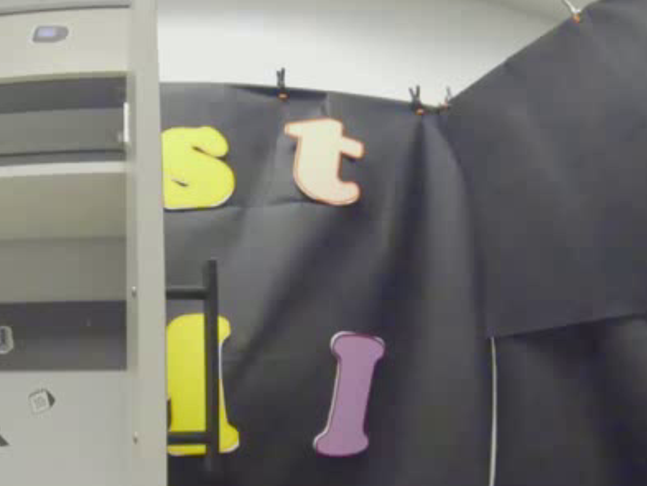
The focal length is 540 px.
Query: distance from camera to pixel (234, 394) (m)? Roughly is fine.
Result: Approximately 1.00m.
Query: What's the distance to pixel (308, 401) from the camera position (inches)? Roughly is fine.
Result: 41in, roughly.
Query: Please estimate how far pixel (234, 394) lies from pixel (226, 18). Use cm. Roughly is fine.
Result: Best guess: 125cm.
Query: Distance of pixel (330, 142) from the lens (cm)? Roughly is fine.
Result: I'd say 128cm.
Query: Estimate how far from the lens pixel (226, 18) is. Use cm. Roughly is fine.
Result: Depth: 151cm.
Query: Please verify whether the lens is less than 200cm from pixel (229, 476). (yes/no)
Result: yes
